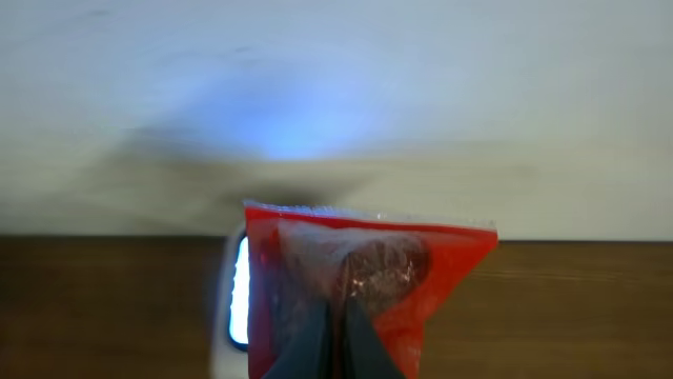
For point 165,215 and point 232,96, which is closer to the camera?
point 232,96

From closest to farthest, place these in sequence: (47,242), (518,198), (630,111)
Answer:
1. (630,111)
2. (518,198)
3. (47,242)

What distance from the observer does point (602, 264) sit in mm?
295

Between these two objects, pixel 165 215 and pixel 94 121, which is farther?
pixel 165 215

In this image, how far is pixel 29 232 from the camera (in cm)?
39.2

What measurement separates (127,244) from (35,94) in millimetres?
183

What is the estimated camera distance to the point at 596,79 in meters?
0.188

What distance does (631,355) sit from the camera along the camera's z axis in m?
0.253

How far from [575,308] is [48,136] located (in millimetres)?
446

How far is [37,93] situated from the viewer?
0.233m

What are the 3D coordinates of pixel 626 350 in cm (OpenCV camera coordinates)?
(22.0, 12.2, 25.5)

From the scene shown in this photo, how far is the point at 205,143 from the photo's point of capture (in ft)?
0.848

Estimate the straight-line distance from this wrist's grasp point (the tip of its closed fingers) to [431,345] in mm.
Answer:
214

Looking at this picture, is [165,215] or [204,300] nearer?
[204,300]

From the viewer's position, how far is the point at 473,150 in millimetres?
239

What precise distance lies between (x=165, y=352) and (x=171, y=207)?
0.131 meters

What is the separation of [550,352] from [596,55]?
214 mm

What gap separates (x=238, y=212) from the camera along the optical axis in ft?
1.090

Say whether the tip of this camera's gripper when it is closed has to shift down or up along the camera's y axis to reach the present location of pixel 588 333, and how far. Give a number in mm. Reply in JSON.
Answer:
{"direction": "down", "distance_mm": 79}

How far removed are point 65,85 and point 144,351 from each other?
222 millimetres

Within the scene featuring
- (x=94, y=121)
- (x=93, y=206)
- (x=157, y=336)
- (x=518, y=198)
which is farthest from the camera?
(x=93, y=206)

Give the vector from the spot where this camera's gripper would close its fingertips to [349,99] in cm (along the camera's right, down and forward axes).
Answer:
(1.0, -9.1, 12.0)

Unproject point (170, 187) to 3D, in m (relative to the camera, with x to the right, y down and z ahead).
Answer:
(-0.148, 0.000, 0.309)

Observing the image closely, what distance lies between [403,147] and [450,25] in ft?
0.294

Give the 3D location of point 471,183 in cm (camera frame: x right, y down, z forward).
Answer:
(10.9, -0.4, 26.9)

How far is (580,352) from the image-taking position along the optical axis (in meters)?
0.257

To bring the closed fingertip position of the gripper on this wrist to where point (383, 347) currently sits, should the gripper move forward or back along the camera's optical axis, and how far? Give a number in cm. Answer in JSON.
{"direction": "back", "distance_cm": 3.0}
